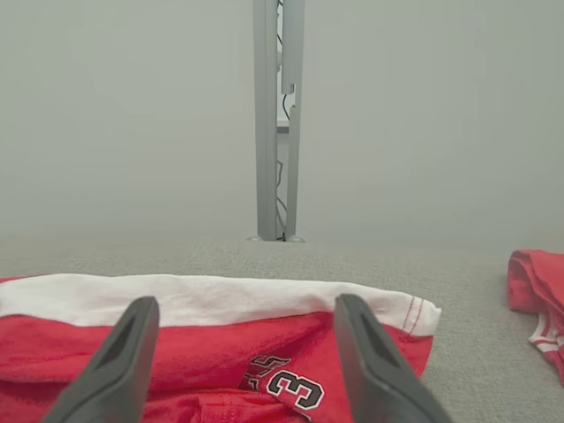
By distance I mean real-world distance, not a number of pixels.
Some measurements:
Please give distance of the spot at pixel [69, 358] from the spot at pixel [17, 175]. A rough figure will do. 78 cm
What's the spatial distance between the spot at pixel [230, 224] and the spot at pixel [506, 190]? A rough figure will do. 47 cm
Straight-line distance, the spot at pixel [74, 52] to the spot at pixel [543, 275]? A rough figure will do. 75 cm
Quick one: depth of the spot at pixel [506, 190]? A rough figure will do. 75 cm
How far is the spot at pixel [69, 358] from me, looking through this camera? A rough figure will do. 19 cm
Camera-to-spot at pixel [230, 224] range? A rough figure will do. 82 cm
